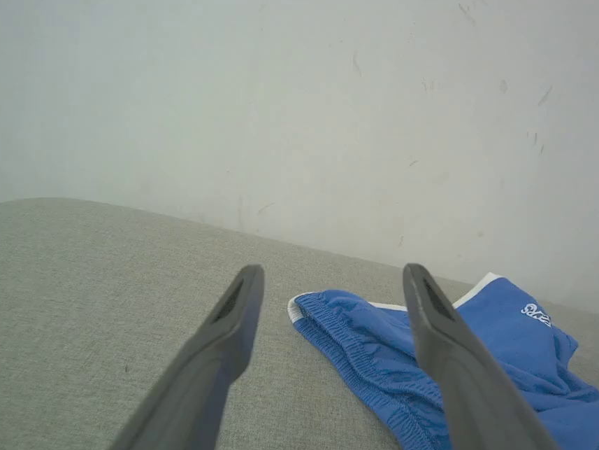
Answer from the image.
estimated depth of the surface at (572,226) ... 0.523 metres
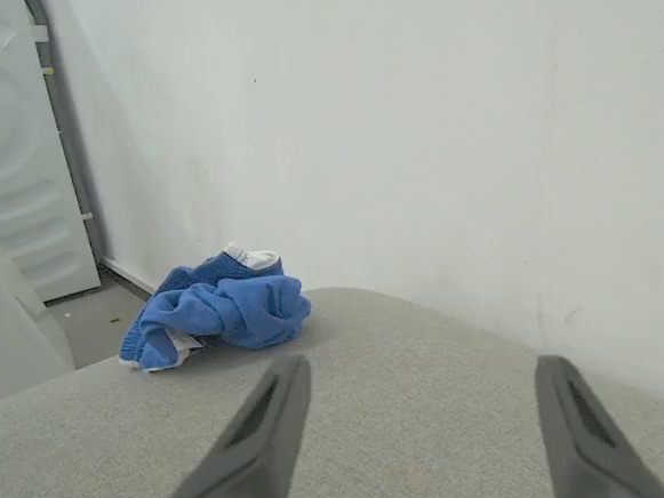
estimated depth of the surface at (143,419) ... 0.415 metres
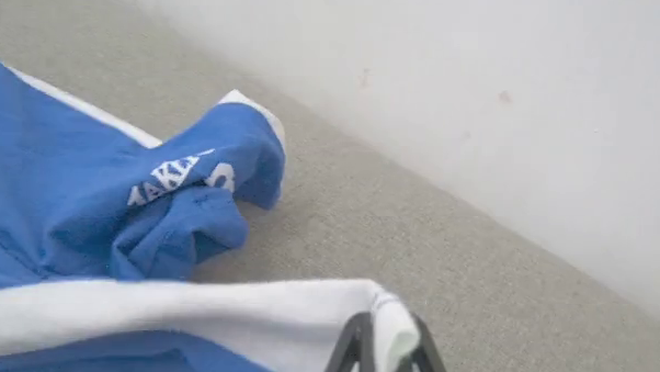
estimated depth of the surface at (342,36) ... 0.517 metres
